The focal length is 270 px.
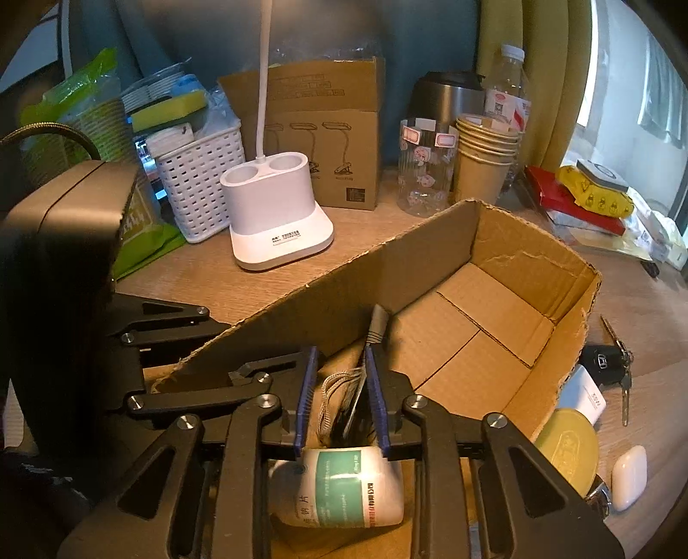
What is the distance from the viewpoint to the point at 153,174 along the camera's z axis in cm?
29.0

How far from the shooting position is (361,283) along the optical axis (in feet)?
0.512

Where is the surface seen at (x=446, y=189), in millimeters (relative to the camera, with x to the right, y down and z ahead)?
(116, -100, 262)

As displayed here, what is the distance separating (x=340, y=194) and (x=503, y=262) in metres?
0.190

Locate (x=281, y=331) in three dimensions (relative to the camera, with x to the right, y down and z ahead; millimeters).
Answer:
(-31, 27, 137)

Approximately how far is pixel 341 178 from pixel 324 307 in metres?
0.185

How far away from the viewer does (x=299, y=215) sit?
0.885 feet

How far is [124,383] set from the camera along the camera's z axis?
0.249 feet

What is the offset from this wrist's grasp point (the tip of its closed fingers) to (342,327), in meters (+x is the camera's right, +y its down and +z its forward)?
(0.001, -0.007, 0.038)

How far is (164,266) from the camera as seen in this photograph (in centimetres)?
25.6

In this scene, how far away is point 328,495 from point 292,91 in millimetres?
297

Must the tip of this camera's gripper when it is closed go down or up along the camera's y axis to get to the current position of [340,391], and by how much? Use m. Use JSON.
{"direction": "down", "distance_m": 0.033}

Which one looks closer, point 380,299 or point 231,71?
point 380,299

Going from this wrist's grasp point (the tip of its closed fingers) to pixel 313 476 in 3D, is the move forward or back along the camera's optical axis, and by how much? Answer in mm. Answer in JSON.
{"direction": "back", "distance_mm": 42}

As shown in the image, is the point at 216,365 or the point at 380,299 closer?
the point at 216,365

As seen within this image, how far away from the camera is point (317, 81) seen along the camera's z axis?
7.54 inches

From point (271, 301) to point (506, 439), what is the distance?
7.74 inches

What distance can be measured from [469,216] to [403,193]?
10.4 cm

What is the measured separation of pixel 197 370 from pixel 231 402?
37 millimetres

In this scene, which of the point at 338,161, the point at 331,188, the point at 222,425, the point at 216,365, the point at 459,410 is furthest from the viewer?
the point at 331,188

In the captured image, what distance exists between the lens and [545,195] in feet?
0.855

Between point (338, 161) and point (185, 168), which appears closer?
point (185, 168)

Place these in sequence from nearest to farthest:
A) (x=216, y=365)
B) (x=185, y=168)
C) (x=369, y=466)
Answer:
(x=369, y=466)
(x=216, y=365)
(x=185, y=168)

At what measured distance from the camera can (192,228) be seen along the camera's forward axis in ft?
0.859

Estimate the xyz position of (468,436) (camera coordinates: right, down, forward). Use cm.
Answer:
(3.9, 4.8, 6.4)

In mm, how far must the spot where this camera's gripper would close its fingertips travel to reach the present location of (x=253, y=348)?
46

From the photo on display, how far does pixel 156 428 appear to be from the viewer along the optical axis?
0.074 m
